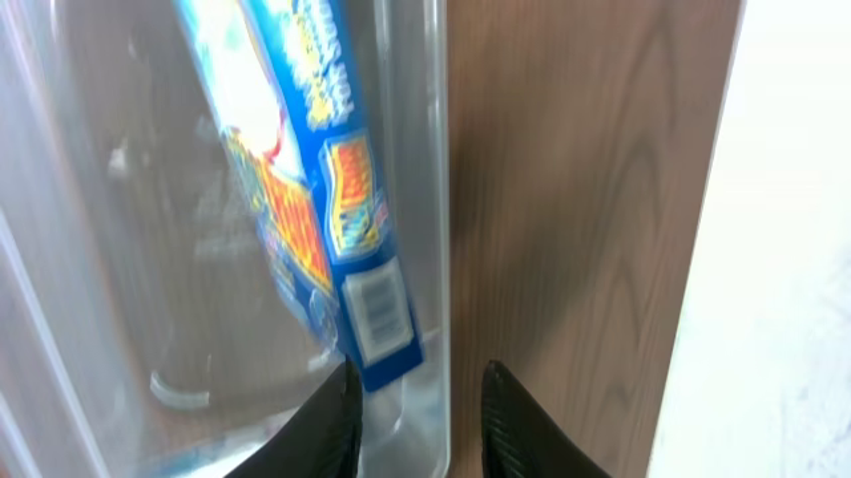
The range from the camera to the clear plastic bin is 20.8 cm.
